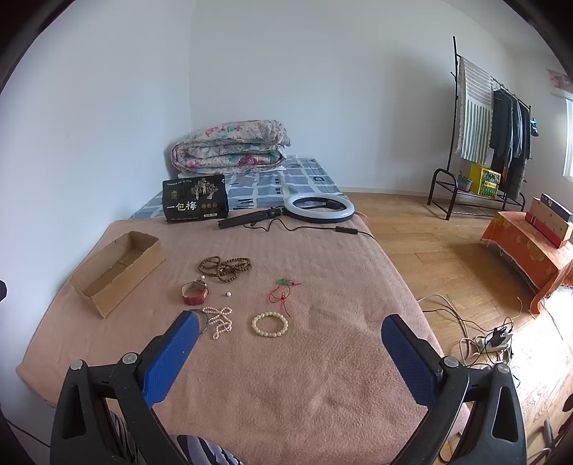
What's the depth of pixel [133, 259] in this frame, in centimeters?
about 52.7 cm

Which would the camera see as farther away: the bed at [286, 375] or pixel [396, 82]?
pixel [396, 82]

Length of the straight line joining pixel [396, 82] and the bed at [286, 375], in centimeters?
about 215.8 cm

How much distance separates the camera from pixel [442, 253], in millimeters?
about 1110 mm

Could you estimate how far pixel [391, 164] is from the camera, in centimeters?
about 177.2 cm

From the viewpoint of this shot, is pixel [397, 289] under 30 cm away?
no

